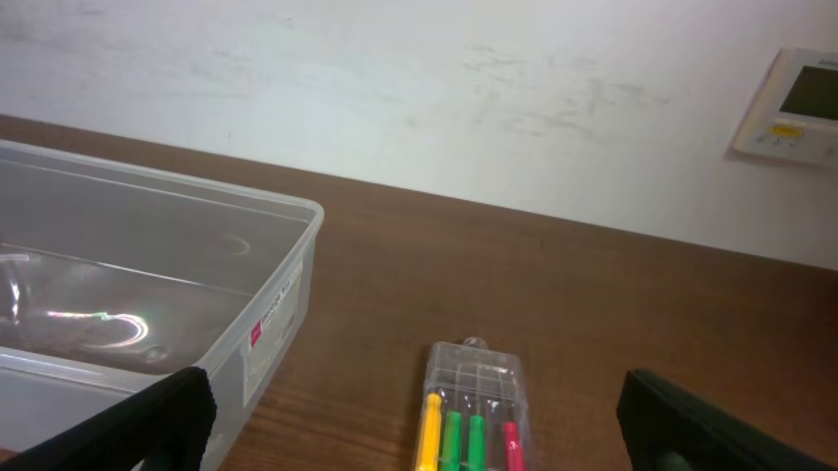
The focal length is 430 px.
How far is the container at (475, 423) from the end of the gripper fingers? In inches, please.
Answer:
Close to 8.3 inches.
